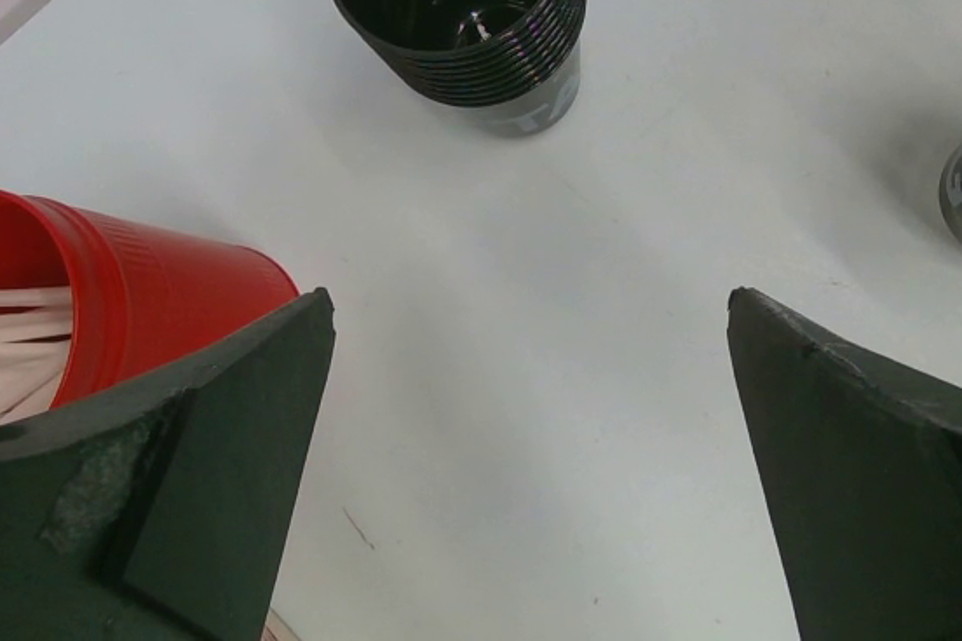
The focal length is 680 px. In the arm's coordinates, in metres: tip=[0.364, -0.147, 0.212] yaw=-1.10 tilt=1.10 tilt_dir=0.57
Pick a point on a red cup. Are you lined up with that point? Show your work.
Red cup: pixel (159, 293)
Spot straight below the gripper: (607, 345)
Gap right in the image: about -0.164 m
Gap up in the image: about 0.017 m
Image right, in the arm's axes = (cos(yaw), sin(yaw)) = (cos(-1.10), sin(-1.10)) = (0.454, -0.891)
Image up, in the arm's axes = (-sin(yaw), cos(yaw)) = (0.891, 0.454)
Move = gap right * image right + gap up * image up = -0.164 * (0.454, -0.891) + 0.017 * (0.891, 0.454) = (-0.059, 0.154) m
Goal = tip + move = (0.364, -0.147) + (-0.059, 0.154) = (0.305, 0.007) m
Distance to move = sqrt((-0.059)^2 + 0.154^2) = 0.165 m
Lined up (within 0.02 m)? 0.165 >= 0.02, so no
